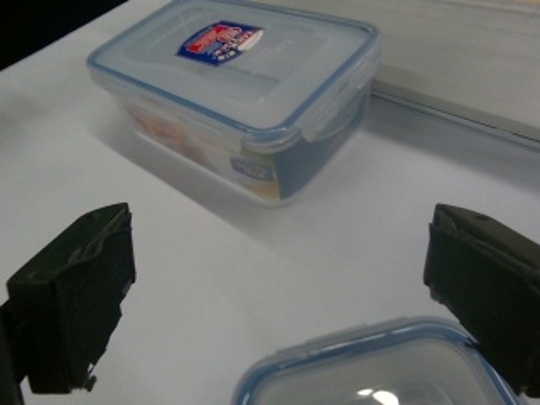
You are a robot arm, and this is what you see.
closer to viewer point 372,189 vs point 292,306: Point 292,306
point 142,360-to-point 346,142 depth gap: 7.9 cm
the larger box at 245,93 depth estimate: 21.6 cm
